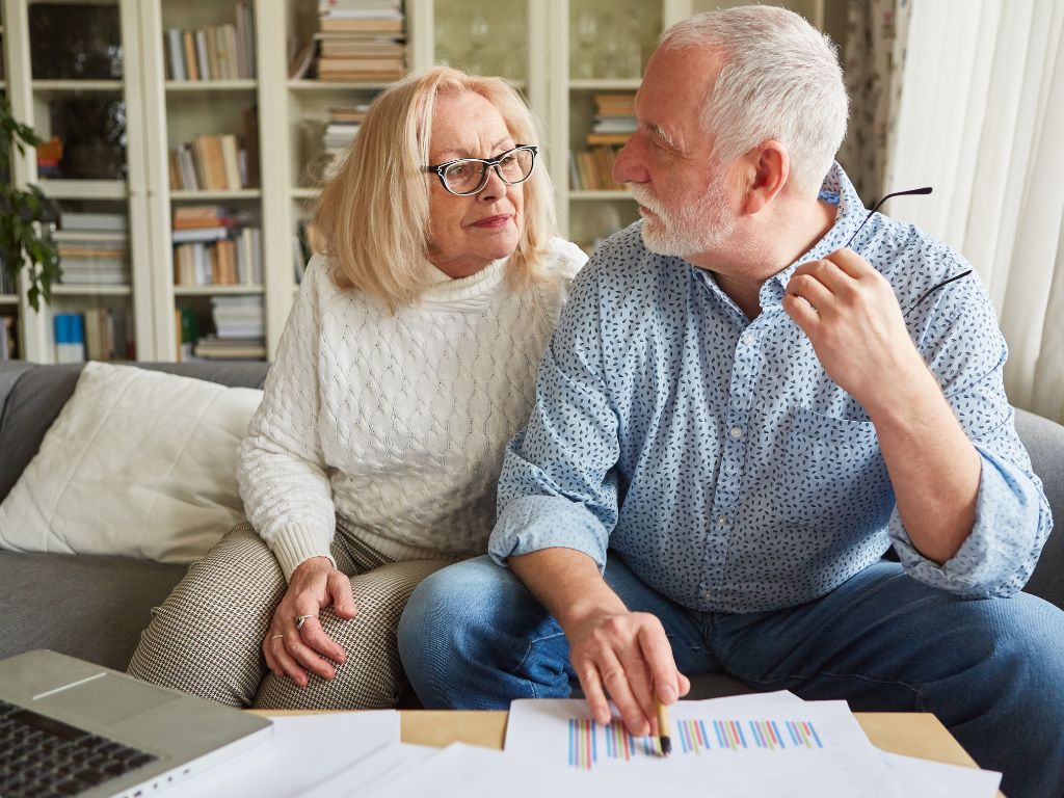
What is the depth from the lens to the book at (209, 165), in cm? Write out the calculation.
Edges: (205, 135), (213, 189)
Real size across the line of sight ~ 19.6 cm
Size in the image = sqrt((213 - 205)**2 + (189 - 135)**2) = 55 px
Focal length ~ 920 px
Depth = focal length * real size / size in the image = 920 * 19.6 / 55 = 327.9 cm
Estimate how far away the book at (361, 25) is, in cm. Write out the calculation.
Edges: (319, 24), (403, 24)
Real size across the line of sight ~ 28.7 cm
Size in the image = 403 - 319 = 84 px
Depth = focal length * real size / size in the image = 920 * 28.7 / 84 = 314.3 cm
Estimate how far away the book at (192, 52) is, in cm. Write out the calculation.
Edges: (188, 30), (195, 80)
Real size across the line of sight ~ 17.5 cm
Size in the image = sqrt((195 - 188)**2 + (80 - 30)**2) = 50 px
Depth = focal length * real size / size in the image = 920 * 17.5 / 50 = 322.0 cm
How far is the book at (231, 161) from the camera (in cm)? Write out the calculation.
Edges: (227, 134), (235, 190)
Real size across the line of sight ~ 20.1 cm
Size in the image = sqrt((235 - 227)**2 + (190 - 134)**2) = 57 px
Depth = focal length * real size / size in the image = 920 * 20.1 / 57 = 324.4 cm
